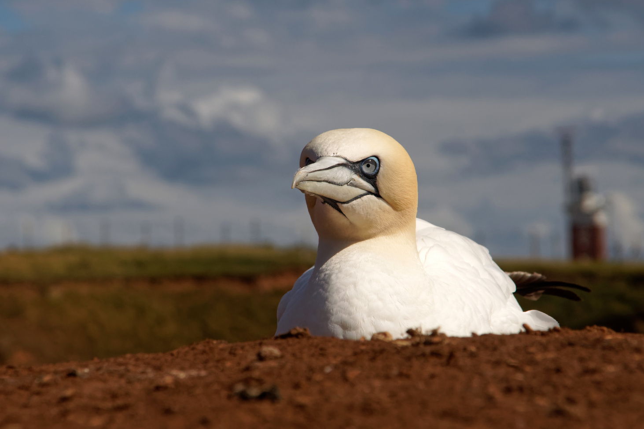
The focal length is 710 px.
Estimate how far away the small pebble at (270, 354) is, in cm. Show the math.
Endpoints: (256, 355), (280, 351)
Physical size ≈ 16.5 cm
Size in pixels = sqrt((280 - 256)^2 + (355 - 351)^2) = 24 px
Distance from the camera = focal length * physical size / size in pixels = 710 * 16.5 / 24 = 488.1 cm
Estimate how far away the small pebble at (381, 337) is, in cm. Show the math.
Endpoints: (371, 336), (393, 338)
Physical size ≈ 16.7 cm
Size in pixels = sqrt((393 - 371)^2 + (338 - 336)^2) = 22 px
Distance from the camera = focal length * physical size / size in pixels = 710 * 16.7 / 22 = 539.0 cm
